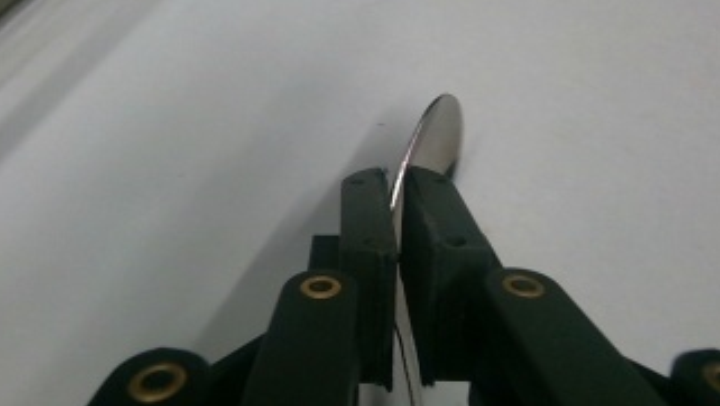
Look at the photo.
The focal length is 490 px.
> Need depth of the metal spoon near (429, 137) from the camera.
118 millimetres
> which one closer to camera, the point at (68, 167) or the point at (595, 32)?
the point at (68, 167)
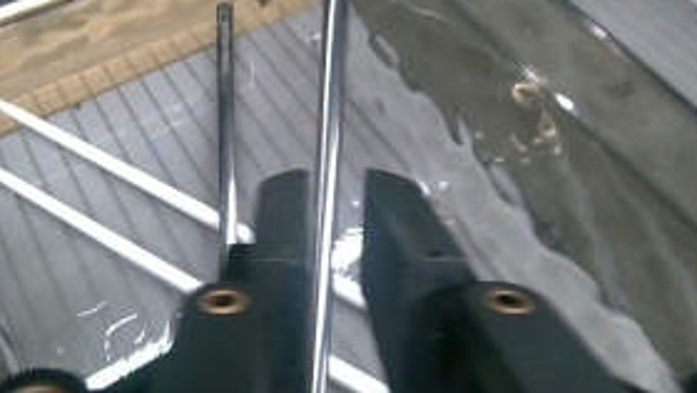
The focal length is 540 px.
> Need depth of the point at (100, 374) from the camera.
160 millimetres
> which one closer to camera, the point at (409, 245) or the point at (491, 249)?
the point at (409, 245)
